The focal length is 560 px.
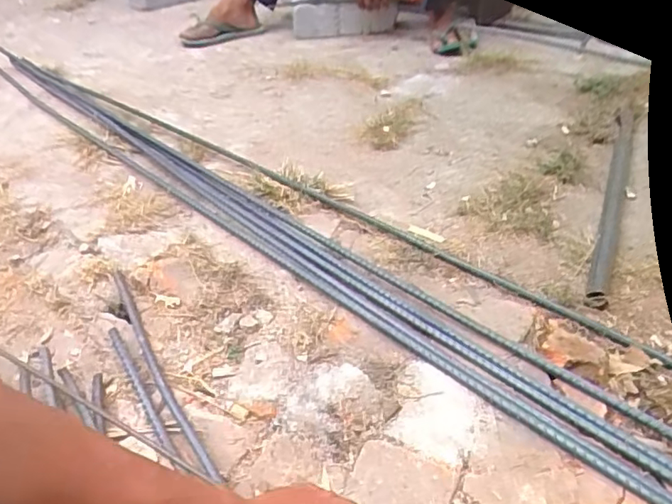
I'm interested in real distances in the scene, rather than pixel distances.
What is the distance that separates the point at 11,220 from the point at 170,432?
510 mm

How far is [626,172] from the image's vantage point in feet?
3.182

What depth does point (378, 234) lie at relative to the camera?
2.763ft

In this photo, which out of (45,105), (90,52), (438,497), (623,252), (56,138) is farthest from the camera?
(90,52)

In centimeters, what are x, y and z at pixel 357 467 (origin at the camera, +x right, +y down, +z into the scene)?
(2.1, 20.7, 53.5)

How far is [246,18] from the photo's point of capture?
1.778 metres

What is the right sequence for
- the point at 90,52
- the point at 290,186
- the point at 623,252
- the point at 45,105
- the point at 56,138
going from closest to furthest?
the point at 623,252, the point at 290,186, the point at 56,138, the point at 45,105, the point at 90,52

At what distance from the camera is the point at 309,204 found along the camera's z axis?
35.56 inches

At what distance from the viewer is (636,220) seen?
84.9 cm

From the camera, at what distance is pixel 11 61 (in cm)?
124.6

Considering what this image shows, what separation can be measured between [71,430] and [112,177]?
752 mm

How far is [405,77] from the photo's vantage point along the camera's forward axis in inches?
58.25

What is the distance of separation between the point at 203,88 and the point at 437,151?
562 millimetres

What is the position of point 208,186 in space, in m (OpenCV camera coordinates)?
(-0.213, -0.110, 0.929)

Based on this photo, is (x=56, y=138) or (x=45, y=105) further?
(x=45, y=105)

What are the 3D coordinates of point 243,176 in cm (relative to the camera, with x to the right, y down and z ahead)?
(-16.3, -13.3, 97.6)

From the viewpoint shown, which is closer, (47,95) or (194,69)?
(47,95)

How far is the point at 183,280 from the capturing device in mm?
761

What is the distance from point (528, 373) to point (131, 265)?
0.533 m

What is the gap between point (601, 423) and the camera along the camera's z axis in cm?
55.3

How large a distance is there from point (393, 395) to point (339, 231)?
32.5 cm

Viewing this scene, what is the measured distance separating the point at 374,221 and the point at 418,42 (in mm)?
1116

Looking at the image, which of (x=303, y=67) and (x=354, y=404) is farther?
(x=303, y=67)
